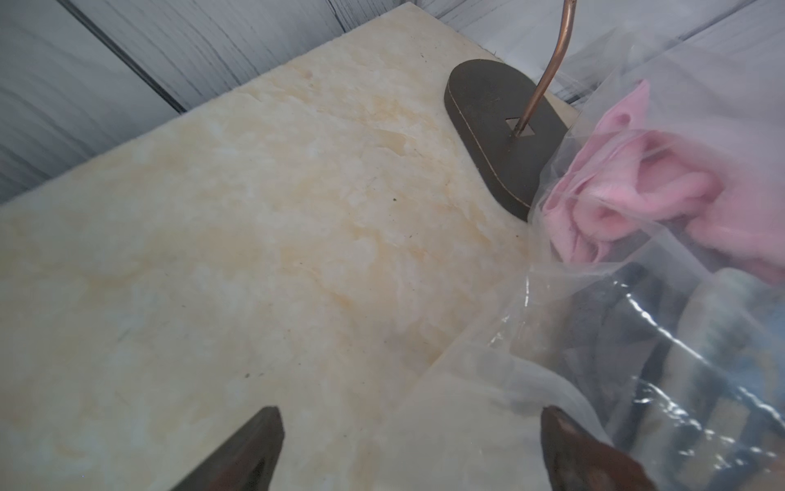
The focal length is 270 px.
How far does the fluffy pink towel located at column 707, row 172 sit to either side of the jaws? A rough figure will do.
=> Right 19cm
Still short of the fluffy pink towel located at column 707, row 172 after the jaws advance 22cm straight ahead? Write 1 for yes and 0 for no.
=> 0
